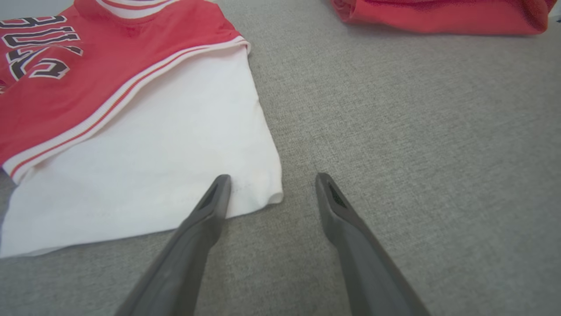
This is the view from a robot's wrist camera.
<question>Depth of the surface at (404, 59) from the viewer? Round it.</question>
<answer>Estimated at 13cm.</answer>
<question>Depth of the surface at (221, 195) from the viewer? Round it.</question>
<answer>Estimated at 9cm.</answer>
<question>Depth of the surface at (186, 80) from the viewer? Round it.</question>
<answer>Estimated at 14cm.</answer>
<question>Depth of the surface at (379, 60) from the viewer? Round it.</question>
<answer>Estimated at 13cm.</answer>
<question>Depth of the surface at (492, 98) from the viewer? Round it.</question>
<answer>Estimated at 11cm.</answer>
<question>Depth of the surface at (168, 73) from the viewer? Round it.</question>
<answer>Estimated at 14cm.</answer>
